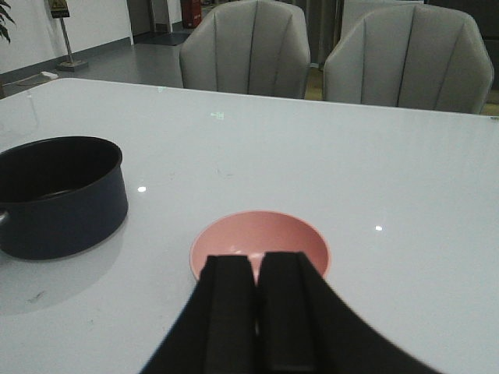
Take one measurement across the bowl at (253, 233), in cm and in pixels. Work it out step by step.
True size ~ 13.0 cm
Edge pixels: (192, 245), (327, 245)
Size in pixels = 327 - 192 = 135 px
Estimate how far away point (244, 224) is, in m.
0.420
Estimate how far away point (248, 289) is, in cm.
9.3
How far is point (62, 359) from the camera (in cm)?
33.6
